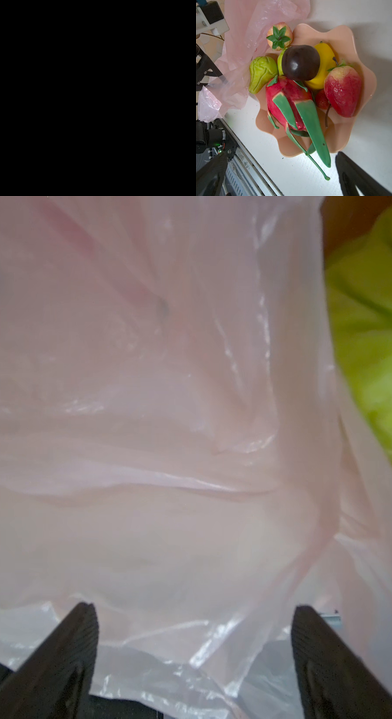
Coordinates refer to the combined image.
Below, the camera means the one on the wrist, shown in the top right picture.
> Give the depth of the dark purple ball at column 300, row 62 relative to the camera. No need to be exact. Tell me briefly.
Somewhere near 17 cm.
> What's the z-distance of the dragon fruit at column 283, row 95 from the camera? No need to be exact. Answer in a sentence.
It's about 19 cm away.
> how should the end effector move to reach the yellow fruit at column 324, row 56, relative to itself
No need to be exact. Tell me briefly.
Should be 8 cm right, 6 cm up and 14 cm forward.
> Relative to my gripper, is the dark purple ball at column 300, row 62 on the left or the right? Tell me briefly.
Right!
